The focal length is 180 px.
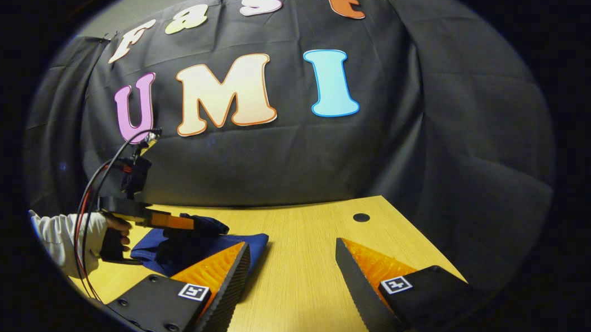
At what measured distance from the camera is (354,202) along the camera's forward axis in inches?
25.42

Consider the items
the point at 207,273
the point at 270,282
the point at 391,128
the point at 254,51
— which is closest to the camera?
the point at 207,273

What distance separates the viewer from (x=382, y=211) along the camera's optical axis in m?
0.567

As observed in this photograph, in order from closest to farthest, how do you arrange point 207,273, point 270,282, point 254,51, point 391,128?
point 207,273 < point 270,282 < point 254,51 < point 391,128

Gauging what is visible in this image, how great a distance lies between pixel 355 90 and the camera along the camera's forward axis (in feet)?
1.840

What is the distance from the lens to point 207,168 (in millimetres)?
583

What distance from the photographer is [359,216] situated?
0.557 meters

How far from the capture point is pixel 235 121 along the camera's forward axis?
53.8 centimetres

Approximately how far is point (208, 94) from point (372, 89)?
0.592 metres

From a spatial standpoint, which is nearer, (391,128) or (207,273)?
(207,273)

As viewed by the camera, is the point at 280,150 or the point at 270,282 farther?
the point at 280,150

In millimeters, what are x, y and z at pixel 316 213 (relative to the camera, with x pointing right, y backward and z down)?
(75, -596, 186)

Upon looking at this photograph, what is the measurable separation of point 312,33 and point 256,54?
24.6 cm

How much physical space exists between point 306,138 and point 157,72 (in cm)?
67.0

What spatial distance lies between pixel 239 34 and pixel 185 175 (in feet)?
2.143

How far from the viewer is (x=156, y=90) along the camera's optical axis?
1.513 feet

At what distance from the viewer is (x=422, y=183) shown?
27.97 inches

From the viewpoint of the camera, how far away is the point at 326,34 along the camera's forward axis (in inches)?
19.91

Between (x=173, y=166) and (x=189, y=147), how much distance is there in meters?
0.123

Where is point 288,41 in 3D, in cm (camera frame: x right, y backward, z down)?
(-2.0, -49.8, -51.8)

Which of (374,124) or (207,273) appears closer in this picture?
(207,273)

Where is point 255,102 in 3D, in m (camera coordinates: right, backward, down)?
(-0.128, -0.528, -0.234)

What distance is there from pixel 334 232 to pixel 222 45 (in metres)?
0.822
